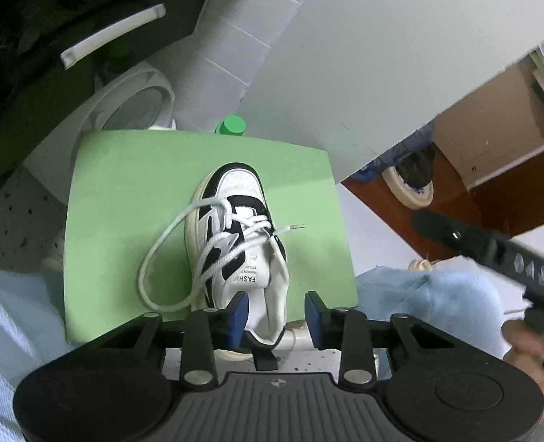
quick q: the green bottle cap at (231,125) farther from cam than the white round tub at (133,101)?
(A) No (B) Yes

B

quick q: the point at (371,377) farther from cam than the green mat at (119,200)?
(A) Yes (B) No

B

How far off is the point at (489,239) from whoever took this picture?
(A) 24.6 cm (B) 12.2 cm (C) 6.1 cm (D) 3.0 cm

B

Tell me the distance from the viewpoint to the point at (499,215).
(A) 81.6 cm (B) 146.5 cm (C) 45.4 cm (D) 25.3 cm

B

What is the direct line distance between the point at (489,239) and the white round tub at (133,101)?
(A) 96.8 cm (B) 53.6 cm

B

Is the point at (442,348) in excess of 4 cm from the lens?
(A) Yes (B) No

A

